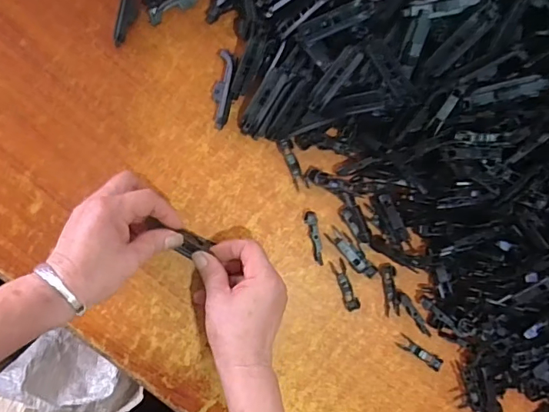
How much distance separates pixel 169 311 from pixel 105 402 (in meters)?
0.129

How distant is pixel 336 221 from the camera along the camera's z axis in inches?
19.47

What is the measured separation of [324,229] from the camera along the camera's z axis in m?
0.495

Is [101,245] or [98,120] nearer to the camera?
[101,245]

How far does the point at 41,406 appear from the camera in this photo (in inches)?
19.02

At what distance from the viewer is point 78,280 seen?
14.25 inches

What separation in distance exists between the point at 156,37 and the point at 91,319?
283mm

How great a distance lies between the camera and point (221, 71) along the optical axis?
0.471 m

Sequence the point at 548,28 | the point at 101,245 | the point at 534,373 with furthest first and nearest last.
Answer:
the point at 534,373
the point at 548,28
the point at 101,245

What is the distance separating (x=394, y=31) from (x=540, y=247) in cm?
24.9

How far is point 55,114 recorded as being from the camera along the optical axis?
0.448 m

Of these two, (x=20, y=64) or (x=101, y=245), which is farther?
(x=20, y=64)

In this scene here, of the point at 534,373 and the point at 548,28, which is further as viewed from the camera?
the point at 534,373

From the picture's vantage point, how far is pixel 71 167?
0.453 metres

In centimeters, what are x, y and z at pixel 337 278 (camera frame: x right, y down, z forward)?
(6.7, 7.6, 49.7)

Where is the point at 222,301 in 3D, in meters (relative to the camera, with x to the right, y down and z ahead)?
(-0.045, 0.084, 0.413)

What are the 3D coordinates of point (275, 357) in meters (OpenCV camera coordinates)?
(0.001, 0.156, 0.491)

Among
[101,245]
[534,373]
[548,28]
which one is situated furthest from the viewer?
[534,373]

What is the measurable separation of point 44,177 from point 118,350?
0.183 meters

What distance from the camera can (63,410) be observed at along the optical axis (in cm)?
49.1

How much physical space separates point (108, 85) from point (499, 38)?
36.7 centimetres

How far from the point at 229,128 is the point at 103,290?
197mm

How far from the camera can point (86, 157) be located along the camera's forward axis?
0.455 m
